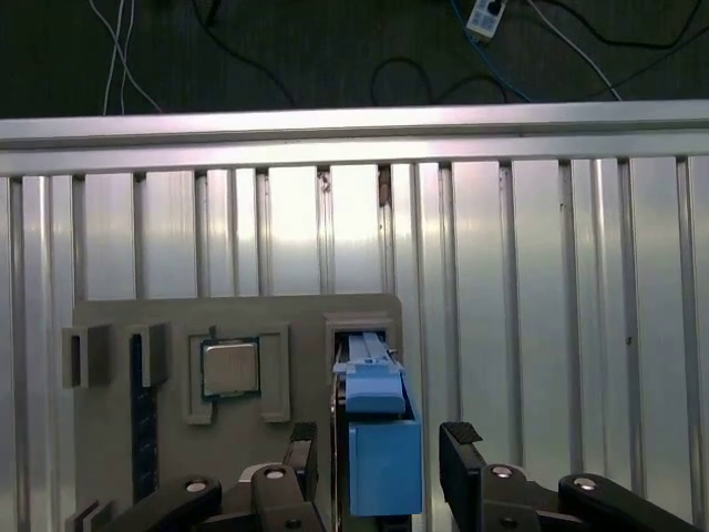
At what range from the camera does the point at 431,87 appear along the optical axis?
1131mm

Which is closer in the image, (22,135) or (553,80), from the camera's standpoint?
(22,135)

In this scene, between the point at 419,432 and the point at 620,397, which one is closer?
the point at 419,432

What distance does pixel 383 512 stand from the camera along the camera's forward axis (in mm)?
124

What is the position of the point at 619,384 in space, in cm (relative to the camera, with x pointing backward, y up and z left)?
(-28.8, -7.5, -17.7)

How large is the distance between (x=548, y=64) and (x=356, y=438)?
1.281 meters

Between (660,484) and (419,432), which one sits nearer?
(419,432)

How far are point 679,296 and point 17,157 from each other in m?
0.446

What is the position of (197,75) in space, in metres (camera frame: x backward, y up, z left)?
(-1.127, 0.504, 0.398)

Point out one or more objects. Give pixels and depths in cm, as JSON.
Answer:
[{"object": "fixture", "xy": [111, 315], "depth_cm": 27.3}, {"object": "disk", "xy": [386, 470], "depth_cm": 12.4}, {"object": "small square processor chip", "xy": [230, 368], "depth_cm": 26.5}]

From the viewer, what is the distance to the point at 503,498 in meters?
0.097

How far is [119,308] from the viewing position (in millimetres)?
274

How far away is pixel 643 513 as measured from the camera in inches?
3.67

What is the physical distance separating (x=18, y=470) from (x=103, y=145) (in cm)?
21.7

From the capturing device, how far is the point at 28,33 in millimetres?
1131

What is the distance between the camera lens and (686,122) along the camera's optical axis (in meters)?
0.290

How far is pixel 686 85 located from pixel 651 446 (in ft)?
4.129

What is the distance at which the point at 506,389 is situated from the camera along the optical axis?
286 millimetres
